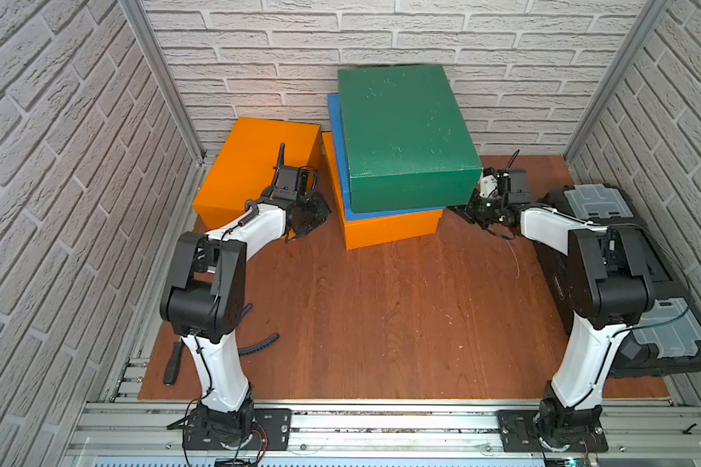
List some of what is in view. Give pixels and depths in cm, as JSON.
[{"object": "aluminium front rail frame", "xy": [375, 444], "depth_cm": 74.9}]
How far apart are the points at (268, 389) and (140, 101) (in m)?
0.74
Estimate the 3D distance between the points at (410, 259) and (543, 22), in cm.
66.9
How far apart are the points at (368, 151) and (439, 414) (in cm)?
55.2
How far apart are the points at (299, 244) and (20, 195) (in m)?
0.57
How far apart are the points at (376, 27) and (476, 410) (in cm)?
88.8
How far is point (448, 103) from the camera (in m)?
0.85
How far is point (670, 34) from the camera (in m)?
0.87
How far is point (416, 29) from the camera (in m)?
0.96
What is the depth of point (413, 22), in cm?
94.4
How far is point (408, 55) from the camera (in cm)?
101.5
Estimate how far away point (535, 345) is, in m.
0.86
